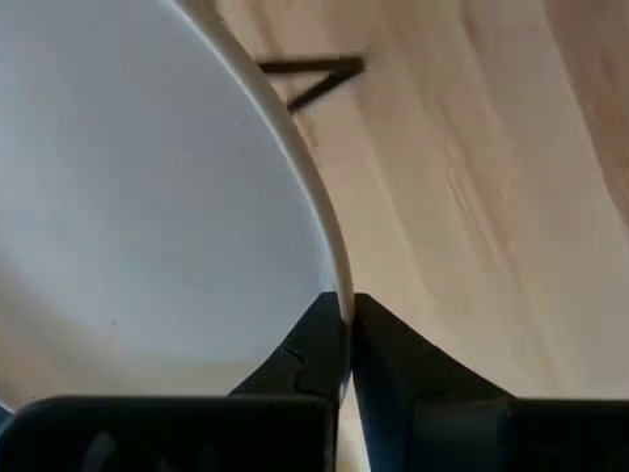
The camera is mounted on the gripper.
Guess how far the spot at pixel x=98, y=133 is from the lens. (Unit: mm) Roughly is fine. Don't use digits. one hundred fifteen millimetres
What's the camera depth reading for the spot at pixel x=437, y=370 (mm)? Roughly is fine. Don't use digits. sixty-six millimetres
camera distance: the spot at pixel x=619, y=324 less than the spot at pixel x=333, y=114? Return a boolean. true
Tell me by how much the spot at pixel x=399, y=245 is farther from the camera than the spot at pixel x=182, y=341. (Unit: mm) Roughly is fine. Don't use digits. one hundred ninety-three millimetres
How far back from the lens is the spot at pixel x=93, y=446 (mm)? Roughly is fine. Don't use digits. thirty-five millimetres
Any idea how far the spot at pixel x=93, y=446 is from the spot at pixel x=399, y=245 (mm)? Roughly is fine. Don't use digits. three hundred seventeen millimetres
